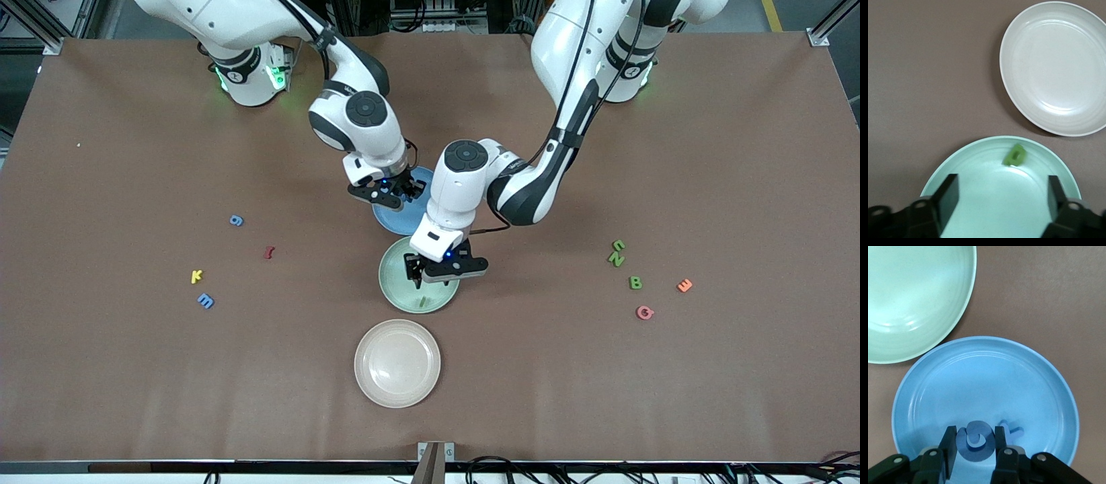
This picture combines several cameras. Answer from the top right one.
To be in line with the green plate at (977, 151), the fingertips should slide 36 mm left.
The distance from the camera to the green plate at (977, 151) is 250 mm.
